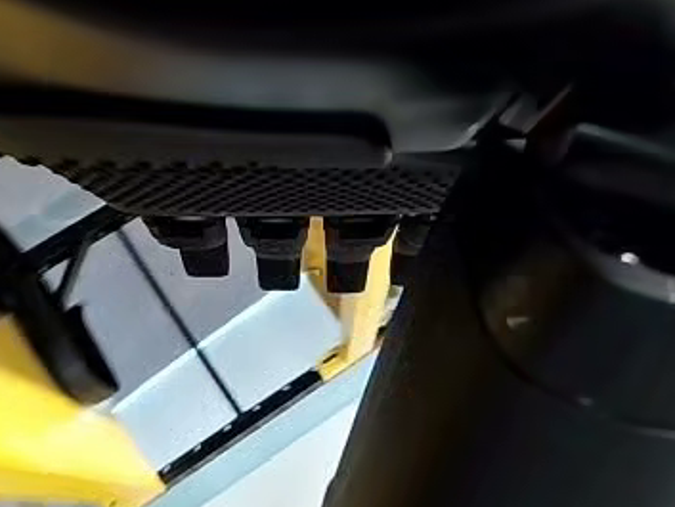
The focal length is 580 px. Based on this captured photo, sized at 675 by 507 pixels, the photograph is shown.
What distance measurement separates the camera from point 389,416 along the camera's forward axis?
0.07m

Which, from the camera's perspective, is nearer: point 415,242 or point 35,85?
point 35,85

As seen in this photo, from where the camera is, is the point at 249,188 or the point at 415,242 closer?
the point at 249,188

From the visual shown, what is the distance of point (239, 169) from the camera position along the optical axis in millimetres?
80

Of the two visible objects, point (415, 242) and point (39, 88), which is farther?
point (415, 242)

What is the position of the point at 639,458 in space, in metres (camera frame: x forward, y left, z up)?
(0.063, -0.033, -0.023)

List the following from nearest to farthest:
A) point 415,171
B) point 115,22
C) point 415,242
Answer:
point 115,22
point 415,171
point 415,242

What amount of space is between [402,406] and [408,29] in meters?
0.04

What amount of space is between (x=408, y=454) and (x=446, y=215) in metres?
0.03

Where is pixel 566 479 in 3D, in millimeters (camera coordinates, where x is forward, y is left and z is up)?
(65, -26, -26)

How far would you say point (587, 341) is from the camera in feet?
0.19

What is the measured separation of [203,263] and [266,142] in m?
0.09

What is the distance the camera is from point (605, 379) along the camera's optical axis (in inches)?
2.34

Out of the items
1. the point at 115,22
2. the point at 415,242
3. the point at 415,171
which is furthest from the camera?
the point at 415,242

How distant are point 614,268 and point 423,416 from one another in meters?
0.03

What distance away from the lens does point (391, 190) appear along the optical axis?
0.283 feet

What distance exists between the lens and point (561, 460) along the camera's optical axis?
0.06 metres

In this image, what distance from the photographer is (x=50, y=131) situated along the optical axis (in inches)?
2.57

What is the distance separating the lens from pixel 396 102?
0.06 meters

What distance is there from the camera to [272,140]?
6.5 cm

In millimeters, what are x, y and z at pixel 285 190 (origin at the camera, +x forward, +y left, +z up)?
(88, 8, 9)

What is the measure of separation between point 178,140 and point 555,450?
0.06m
